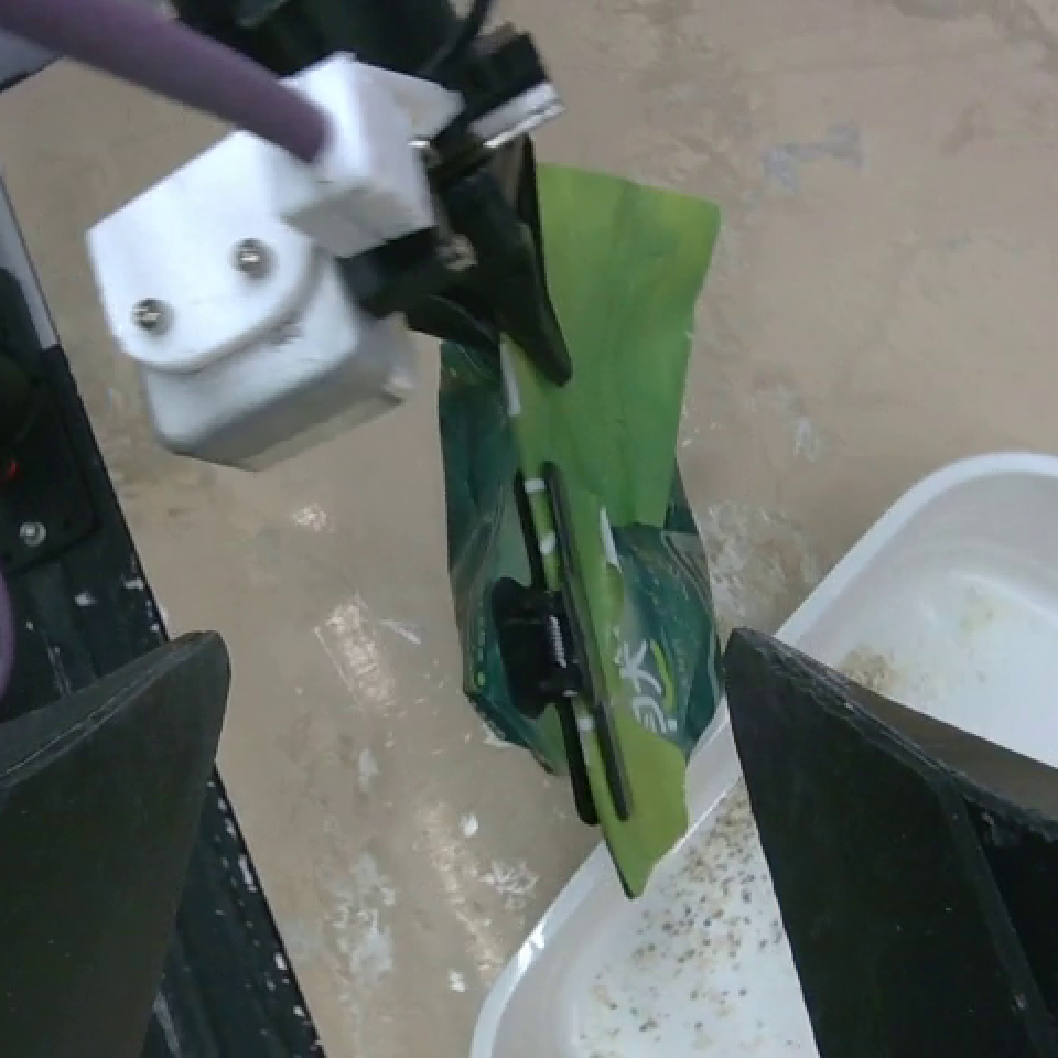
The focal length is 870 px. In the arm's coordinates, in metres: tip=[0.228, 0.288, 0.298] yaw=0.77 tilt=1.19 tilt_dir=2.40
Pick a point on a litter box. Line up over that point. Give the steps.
Litter box: pixel (1001, 607)
Going straight down, the gripper lands at: (533, 708)
Offset right in the image ~ 0.197 m
Offset up in the image ~ 0.062 m
Image right, in the arm's axes = (cos(yaw), sin(yaw)) = (cos(0.77), sin(0.77)) = (0.718, 0.696)
Image up, in the arm's axes = (-sin(yaw), cos(yaw)) = (-0.696, 0.718)
Move = offset right * image right + offset up * image up = 0.197 * (0.718, 0.696) + 0.062 * (-0.696, 0.718) = (0.098, 0.182) m
Target = tip + move = (0.228, 0.288) + (0.098, 0.182) = (0.326, 0.470) m
Distance to move = sqrt(0.098**2 + 0.182**2) = 0.207 m
Lined up before the move (within 0.02 m)? 0.207 >= 0.02, so no
